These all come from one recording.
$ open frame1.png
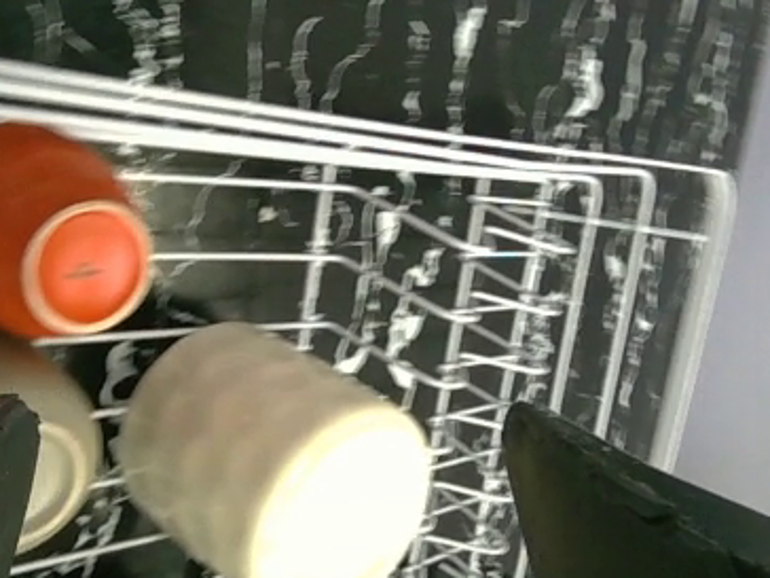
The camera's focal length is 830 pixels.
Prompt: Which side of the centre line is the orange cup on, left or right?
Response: Left

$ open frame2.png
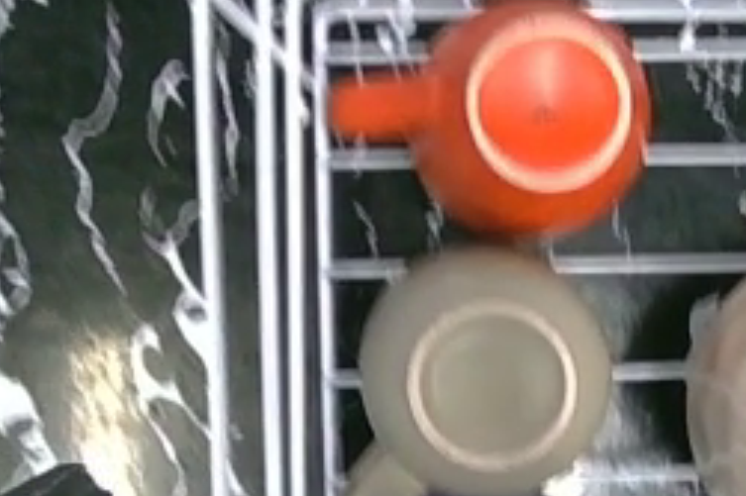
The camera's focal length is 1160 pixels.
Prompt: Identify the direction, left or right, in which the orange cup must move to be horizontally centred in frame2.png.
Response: Left

